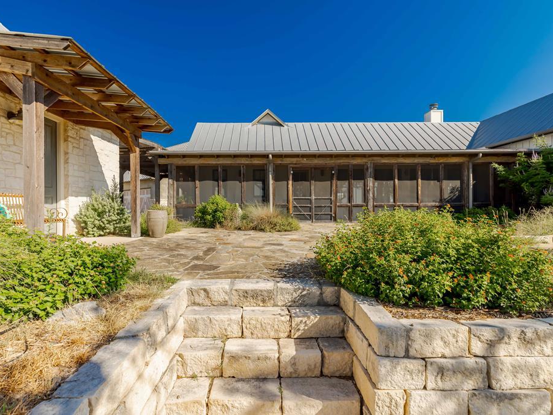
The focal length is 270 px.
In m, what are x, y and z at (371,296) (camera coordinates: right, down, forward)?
(0.87, 0.82, 2.52)

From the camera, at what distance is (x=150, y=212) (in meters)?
5.93

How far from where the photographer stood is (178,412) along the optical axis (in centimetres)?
199

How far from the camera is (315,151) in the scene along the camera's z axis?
379 inches

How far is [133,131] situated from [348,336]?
235 inches

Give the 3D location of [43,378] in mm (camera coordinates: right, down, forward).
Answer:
(-1283, 937, 1423)

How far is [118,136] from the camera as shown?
5863 millimetres

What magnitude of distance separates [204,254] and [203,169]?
6.12 m

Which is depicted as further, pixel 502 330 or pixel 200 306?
pixel 200 306

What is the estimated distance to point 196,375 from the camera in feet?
7.41

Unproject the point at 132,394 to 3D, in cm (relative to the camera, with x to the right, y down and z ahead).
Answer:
(-88, 114, 160)

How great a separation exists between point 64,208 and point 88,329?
5.09 metres

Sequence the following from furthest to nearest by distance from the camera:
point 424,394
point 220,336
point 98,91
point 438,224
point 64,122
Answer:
point 64,122, point 98,91, point 438,224, point 220,336, point 424,394

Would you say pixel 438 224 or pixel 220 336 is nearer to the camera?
pixel 220 336

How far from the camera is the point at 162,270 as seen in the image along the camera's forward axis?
3.42 meters

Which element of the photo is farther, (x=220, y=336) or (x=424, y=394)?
(x=220, y=336)

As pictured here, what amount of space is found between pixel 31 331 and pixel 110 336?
0.53 metres

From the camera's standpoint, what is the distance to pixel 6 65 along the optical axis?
3.37 meters

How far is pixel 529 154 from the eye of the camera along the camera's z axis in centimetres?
970

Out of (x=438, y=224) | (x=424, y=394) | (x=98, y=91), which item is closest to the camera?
(x=424, y=394)

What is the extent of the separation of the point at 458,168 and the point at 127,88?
10932 millimetres

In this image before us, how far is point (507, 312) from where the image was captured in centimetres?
235

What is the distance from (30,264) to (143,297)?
0.93 m
